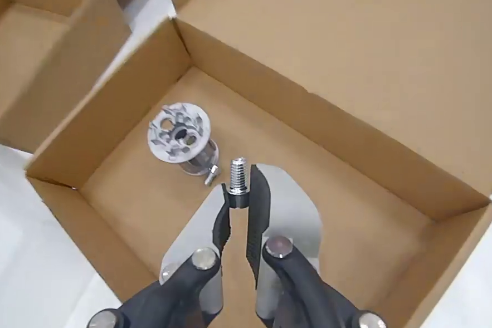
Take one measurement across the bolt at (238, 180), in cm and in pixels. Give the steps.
Physical size ≈ 2.2 cm
Opposite edges: (238, 157), (238, 208)
Size in the image = 208 − 157 = 51 px
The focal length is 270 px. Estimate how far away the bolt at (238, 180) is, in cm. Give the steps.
Distance from the camera = focal length × physical size ÷ size in the image = 270 × 2.2 ÷ 51 = 11.6 cm
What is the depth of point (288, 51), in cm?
21.5
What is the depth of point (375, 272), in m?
0.213
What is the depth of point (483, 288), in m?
0.199
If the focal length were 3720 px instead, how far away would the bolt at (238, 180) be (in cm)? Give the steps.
Distance from the camera = focal length × physical size ÷ size in the image = 3720 × 2.2 ÷ 51 = 160.5 cm
